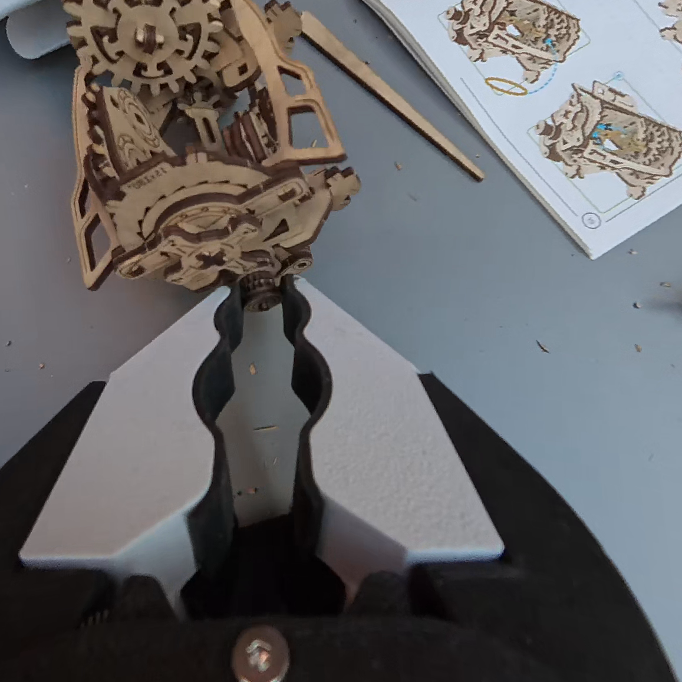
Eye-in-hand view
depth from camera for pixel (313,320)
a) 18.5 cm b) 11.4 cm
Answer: b)
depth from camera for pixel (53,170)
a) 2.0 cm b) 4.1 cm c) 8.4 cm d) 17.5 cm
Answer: d)
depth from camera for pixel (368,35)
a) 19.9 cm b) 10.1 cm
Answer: a)
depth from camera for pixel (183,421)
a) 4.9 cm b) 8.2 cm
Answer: b)
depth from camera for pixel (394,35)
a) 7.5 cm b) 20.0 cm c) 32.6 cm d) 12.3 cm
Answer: b)
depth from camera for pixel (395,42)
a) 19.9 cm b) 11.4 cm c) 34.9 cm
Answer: a)
